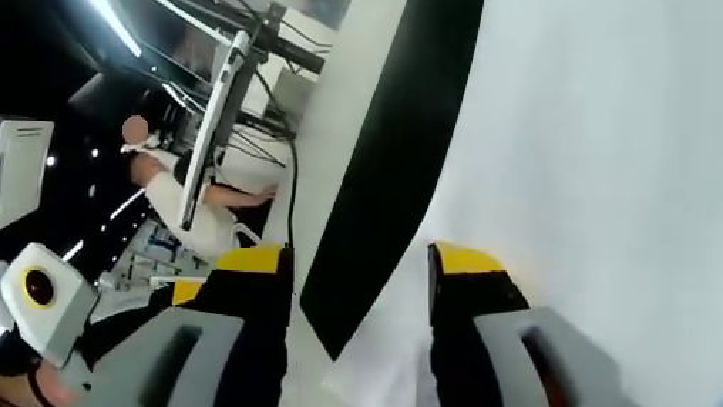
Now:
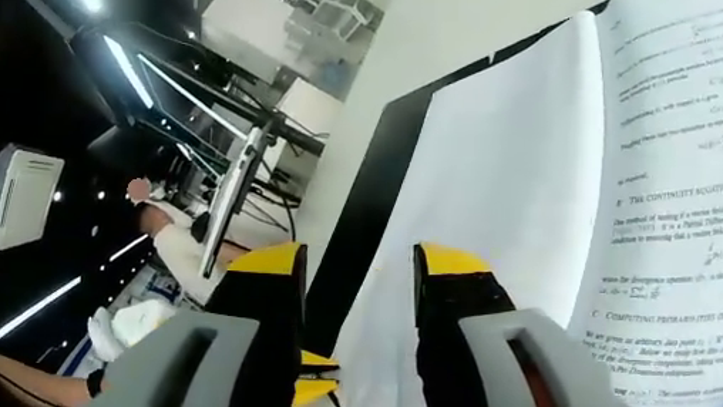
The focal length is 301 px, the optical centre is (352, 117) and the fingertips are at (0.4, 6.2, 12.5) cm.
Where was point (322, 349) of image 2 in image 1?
[346, 331]
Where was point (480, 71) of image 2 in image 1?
out of view
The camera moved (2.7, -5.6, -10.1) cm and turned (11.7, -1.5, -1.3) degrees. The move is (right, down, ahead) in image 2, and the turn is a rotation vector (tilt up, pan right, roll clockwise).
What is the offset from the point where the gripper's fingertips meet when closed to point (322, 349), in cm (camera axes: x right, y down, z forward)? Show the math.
Match in image 1: (346, 331)
Lens distortion: too large to triangulate
Estimated depth ≈ 21.8 cm
Right of the camera ≈ -2.8 cm
Down from the camera ≈ 21.5 cm
From the fingertips = (right, down, depth) − fingertips = (-2.8, 21.5, 21.8) − (0.4, 6.2, 12.5) = (-3.2, 15.3, 9.3) cm
Between the fingers? no
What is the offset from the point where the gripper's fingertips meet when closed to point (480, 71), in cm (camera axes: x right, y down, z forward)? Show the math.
Match in image 1: out of view, so can't triangulate
Estimated depth ≈ 24.1 cm
Right of the camera ≈ 11.0 cm
Down from the camera ≈ -4.0 cm
From the fingertips = (right, down, depth) − fingertips = (11.0, -4.0, 24.1) − (0.4, 6.2, 12.5) = (10.6, -10.2, 11.6) cm
Between the fingers? no
